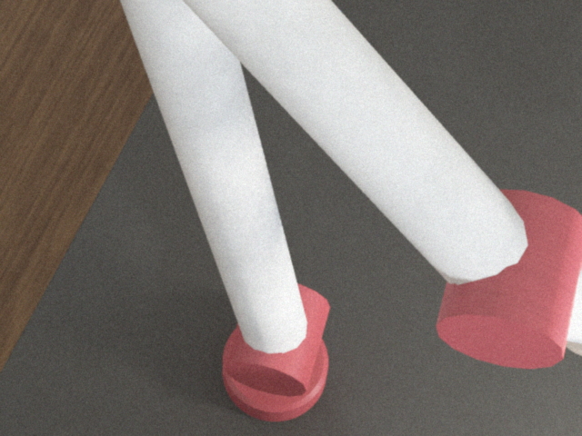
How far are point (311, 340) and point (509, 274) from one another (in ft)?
1.46

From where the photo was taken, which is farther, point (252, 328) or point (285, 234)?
point (285, 234)

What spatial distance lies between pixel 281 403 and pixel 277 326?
14.2 centimetres

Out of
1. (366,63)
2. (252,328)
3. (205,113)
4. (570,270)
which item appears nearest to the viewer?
(366,63)

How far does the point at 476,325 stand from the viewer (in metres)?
0.79

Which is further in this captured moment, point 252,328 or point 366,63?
point 252,328

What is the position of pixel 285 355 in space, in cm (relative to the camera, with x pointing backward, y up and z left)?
(-118.5, -10.8, 0.5)

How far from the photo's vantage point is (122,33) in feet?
7.81

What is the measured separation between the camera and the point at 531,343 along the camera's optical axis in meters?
0.79

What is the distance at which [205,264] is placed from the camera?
4.416 feet

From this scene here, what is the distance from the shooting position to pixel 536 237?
786mm

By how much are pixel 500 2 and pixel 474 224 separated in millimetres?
742

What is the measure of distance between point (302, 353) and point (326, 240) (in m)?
0.19

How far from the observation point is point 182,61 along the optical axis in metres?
0.80

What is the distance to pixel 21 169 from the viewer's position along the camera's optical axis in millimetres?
2277

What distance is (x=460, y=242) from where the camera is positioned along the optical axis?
0.77 m

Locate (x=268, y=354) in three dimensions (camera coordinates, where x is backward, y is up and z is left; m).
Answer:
(-1.183, -0.107, 0.017)

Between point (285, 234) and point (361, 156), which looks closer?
point (361, 156)

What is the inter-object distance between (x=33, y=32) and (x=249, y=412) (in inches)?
48.87

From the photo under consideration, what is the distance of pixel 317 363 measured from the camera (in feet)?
4.18

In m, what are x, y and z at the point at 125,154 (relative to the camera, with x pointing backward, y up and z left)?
(-1.387, 0.058, 0.152)

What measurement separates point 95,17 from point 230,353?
128.5cm

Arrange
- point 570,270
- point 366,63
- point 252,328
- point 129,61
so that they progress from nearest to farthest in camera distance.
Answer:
point 366,63 < point 570,270 < point 252,328 < point 129,61
